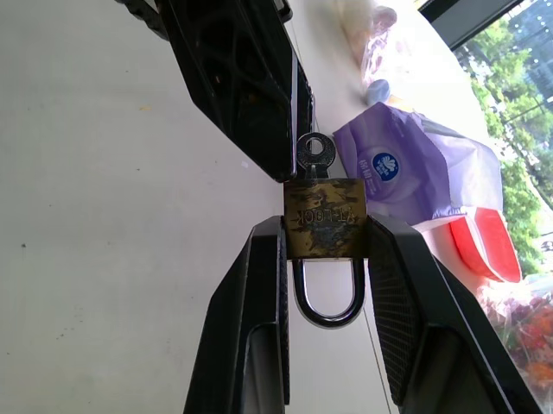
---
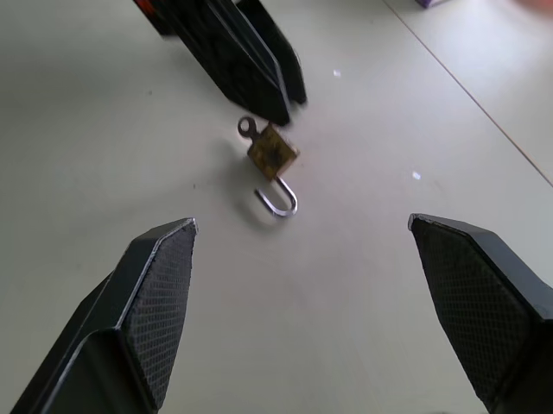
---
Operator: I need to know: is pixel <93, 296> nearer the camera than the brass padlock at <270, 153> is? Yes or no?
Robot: yes
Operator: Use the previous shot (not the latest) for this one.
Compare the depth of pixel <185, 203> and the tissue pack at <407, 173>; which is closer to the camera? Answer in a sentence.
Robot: Between pixel <185, 203> and the tissue pack at <407, 173>, the one that comes first in depth is pixel <185, 203>.
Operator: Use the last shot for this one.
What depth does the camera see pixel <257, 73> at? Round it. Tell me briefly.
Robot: Along the camera's viewing axis, pixel <257, 73> is 5 in out.
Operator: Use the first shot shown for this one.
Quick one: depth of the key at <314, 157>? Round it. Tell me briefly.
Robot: The key at <314, 157> is at a depth of 4 in.
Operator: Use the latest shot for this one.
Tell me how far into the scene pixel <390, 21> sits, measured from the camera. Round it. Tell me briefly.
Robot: Pixel <390, 21> appears at a camera distance of 12 in.
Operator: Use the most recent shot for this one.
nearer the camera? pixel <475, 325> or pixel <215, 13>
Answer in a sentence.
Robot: Of pixel <475, 325> and pixel <215, 13>, the shallower in depth is pixel <475, 325>.
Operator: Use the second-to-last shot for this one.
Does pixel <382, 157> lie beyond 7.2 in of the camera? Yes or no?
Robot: yes
